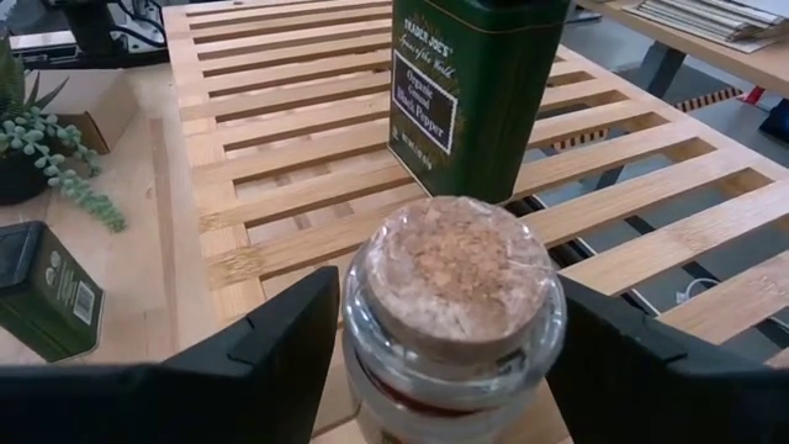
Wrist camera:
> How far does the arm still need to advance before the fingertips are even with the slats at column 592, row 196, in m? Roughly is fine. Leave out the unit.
0.07
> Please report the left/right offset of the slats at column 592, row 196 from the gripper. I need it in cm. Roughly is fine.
right by 7
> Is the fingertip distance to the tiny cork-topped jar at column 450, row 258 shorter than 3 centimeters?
no
